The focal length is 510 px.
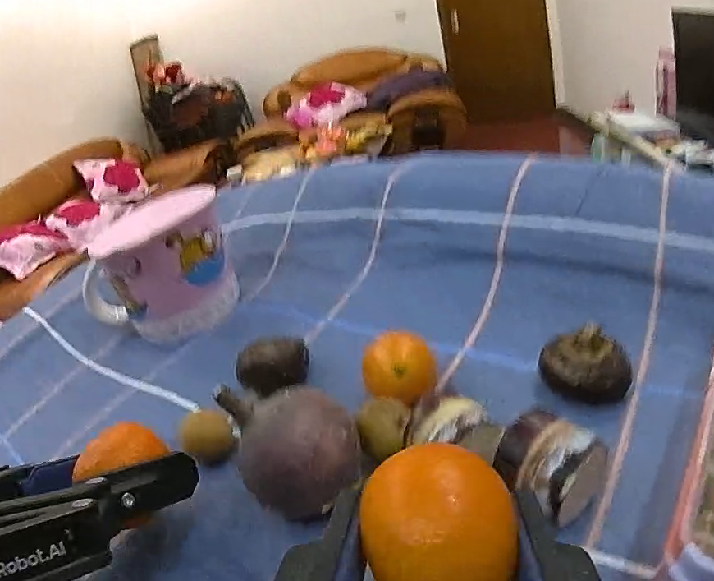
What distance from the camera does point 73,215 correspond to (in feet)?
7.597

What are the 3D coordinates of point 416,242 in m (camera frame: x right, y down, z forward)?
(0.038, -0.031, 0.324)

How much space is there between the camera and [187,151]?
354.4cm

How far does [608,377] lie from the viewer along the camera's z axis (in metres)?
0.193

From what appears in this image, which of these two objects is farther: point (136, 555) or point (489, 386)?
point (489, 386)

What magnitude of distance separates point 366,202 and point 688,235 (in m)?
0.215

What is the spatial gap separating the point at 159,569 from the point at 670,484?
0.210 meters

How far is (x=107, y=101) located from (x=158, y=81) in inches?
18.41

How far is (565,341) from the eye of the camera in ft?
0.693

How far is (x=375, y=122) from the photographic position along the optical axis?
3020 millimetres

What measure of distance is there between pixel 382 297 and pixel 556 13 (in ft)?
14.150

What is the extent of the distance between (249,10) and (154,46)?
3.096ft

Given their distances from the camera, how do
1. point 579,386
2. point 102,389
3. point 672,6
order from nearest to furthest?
point 579,386
point 102,389
point 672,6

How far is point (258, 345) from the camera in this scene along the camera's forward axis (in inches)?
10.29

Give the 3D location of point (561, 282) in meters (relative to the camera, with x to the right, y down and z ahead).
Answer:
(0.111, -0.007, 0.261)

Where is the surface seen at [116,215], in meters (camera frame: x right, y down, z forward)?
(-1.294, -0.438, 2.486)

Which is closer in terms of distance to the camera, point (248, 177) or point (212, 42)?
point (248, 177)

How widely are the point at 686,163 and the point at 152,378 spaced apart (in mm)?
1676

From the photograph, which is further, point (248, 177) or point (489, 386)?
point (248, 177)

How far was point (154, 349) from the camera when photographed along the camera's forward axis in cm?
34.1

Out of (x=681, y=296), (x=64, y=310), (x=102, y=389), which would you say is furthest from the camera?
(x=64, y=310)

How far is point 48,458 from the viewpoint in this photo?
0.257 m

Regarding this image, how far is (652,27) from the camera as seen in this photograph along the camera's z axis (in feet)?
6.652
